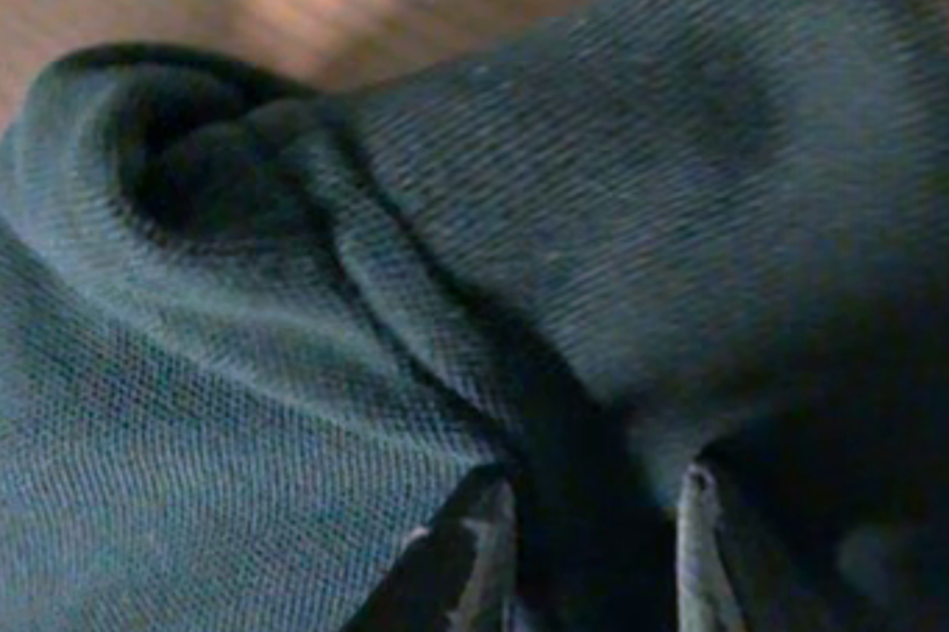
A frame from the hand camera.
To bring the jaws onto the black fabric at (x=577, y=260) vertically in the wrist view, the gripper should travel 23 millimeters up.
In the left-right direction, the black fabric at (x=577, y=260) is displaced from the claw by 3 millimeters left.
The fingertips would draw level with the black fabric at (x=577, y=260) after a forward move of 19 millimeters.
